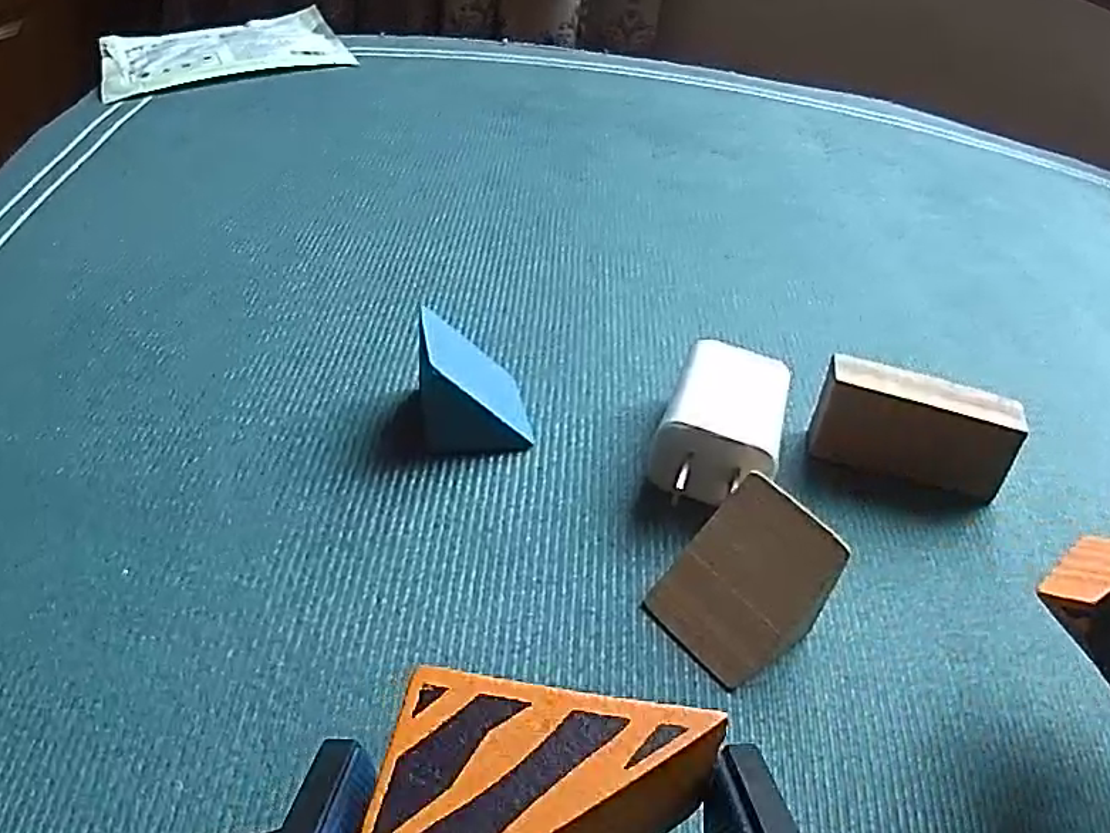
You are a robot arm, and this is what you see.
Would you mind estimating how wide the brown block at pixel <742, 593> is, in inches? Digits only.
1.5
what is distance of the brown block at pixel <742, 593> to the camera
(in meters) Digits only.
0.180
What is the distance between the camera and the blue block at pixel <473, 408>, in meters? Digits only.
0.211
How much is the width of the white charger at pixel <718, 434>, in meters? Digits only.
0.029
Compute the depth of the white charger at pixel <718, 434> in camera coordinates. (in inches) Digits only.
8.0
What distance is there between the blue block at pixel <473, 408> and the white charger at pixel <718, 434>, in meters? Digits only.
0.059
